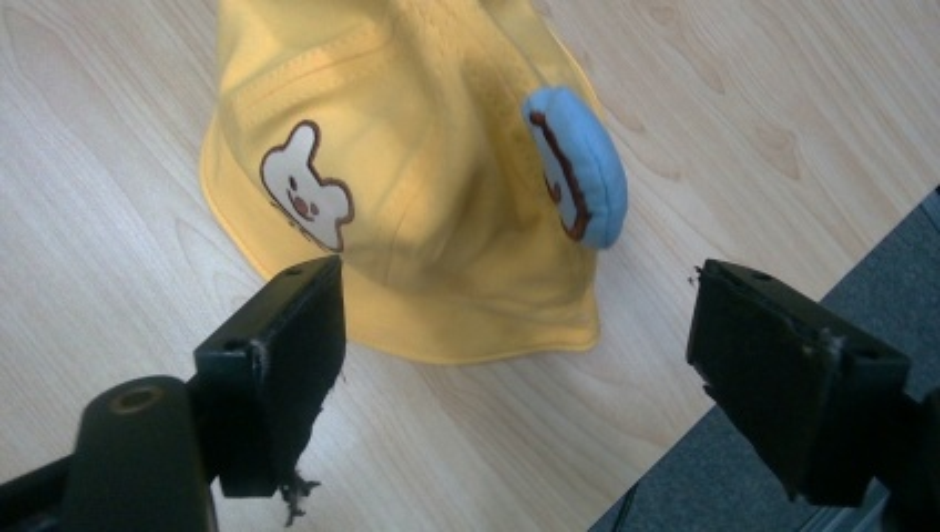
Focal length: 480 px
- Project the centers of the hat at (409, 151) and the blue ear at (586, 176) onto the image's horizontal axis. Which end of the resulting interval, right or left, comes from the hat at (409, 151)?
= left
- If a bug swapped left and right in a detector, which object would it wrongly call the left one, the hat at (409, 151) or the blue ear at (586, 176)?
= the blue ear
